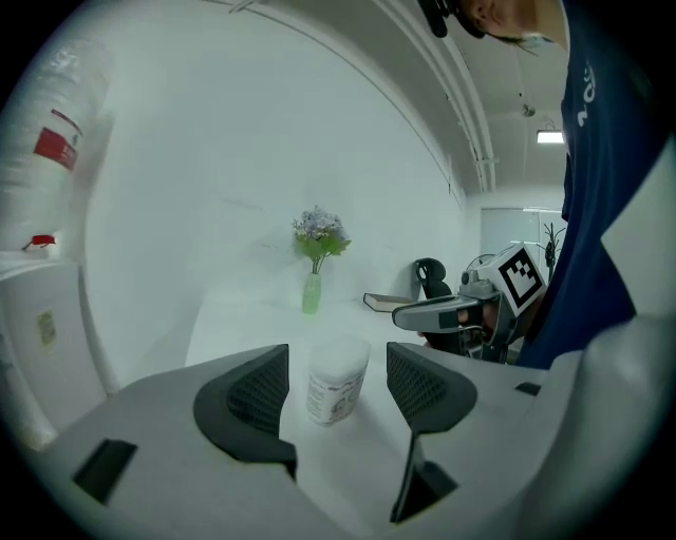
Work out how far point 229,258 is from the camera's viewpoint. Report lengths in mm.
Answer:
~433 millimeters
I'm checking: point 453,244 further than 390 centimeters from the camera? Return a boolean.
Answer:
false
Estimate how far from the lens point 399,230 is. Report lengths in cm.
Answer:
~101.0 centimeters
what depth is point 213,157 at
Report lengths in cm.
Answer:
~35.4 centimeters
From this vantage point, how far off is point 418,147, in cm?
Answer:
~117.1 centimeters
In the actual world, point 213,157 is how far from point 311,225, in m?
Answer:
~0.392 meters
